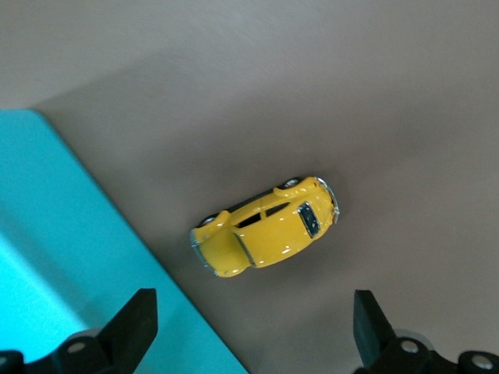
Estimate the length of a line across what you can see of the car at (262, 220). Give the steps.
True size ≈ 5.0 cm
Opposite edges: (253, 198), (281, 261)
Size in pixels = √((281 - 253)² + (261 - 198)²) = 69 px
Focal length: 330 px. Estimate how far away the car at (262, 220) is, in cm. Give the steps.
Depth = focal length × true size / size in pixels = 330 × 5.0 / 69 = 23.9 cm
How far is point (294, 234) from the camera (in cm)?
22.8
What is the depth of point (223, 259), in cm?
24.1
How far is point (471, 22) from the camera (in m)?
0.227
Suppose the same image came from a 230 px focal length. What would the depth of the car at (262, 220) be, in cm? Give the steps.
Depth = focal length × true size / size in pixels = 230 × 5.0 / 69 = 16.7 cm
